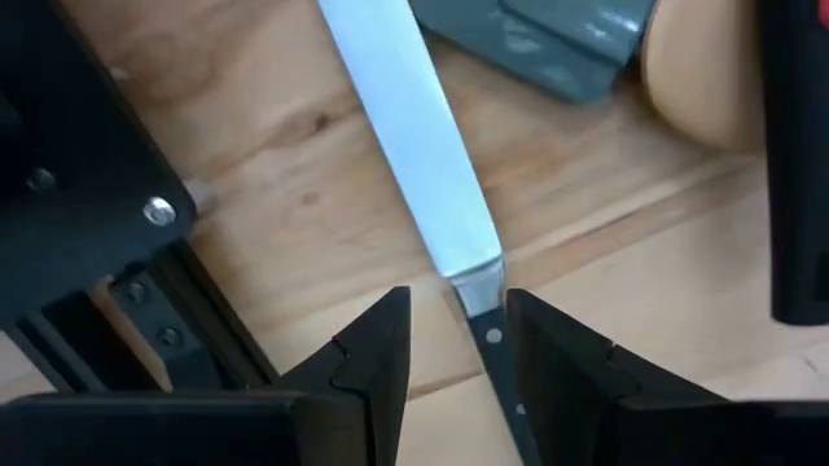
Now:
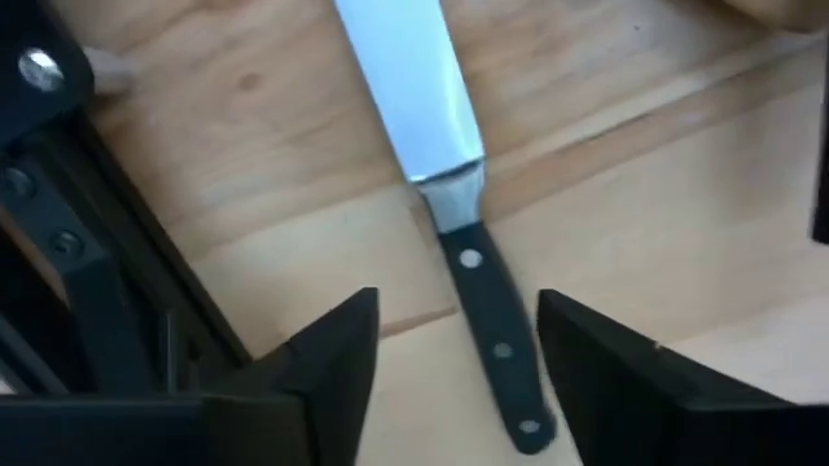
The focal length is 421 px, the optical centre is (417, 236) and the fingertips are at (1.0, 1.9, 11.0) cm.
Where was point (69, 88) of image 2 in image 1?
[178, 221]
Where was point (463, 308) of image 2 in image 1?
[487, 372]
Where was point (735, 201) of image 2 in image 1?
[711, 279]
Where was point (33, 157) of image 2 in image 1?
[147, 272]
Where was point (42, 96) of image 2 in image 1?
[158, 229]
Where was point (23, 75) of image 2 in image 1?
[146, 216]
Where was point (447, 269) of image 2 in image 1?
[473, 340]
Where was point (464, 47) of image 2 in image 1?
[482, 167]
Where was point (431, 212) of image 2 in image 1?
[461, 300]
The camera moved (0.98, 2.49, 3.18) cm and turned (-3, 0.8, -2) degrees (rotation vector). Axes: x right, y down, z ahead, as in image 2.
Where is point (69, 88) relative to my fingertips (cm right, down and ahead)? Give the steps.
In image 1: (178, 221)
Lens distortion: small
Without the rotation = (178, 221) rotated by (3, -0.8, 2) degrees = (170, 190)
Disparity in y = 190 − 88 = 102 px
Pixels from centre = 190 − 236 = -46 px
Depth = (focal length × move down − pixels from centre × move ahead) ÷ disparity = (421 × 2.49 − (-46) × 3.18) ÷ 102 = (1048.29 − (-146.28)) ÷ 102 = 1194.57 ÷ 102 = 11.7 cm
Right of the camera ≈ -9.8 cm
Down from the camera ≈ -4.2 cm
Offset = (right, down, depth) − fingertips = (-9.8, -4.2, 11.7) − (1.0, 1.9, 11.0) = (-10.8, -6.1, 0.7) cm
Between the fingers? no
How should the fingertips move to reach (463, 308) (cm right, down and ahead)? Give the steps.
In image 1: (487, 372)
Lens distortion: small
Without the rotation = (487, 372) rotated by (3, -0.8, 2) degrees = (476, 350)
Disparity in y = 350 − 308 = 42 px
Pixels from centre = 350 − 236 = 114 px
Depth = (focal length × move down − pixels from centre × move ahead) ÷ disparity = (421 × 2.49 − 114 × 3.18) ÷ 42 = (1048.29 − 362.52) ÷ 42 = 685.77 ÷ 42 = 16.3 cm
Right of the camera = (x − centre x) × depth ÷ focal length = (463 − 417) × 16.3 ÷ 421 = 1.8 cm
Down from the camera = (y − centre y) × depth ÷ focal length = (308 − 236) × 16.3 ÷ 421 = 2.8 cm
Offset = (right, down, depth) − fingertips = (1.8, 2.8, 16.3) − (1.0, 1.9, 11.0) = (0.8, 0.9, 5.3) cm
Between the fingers? no
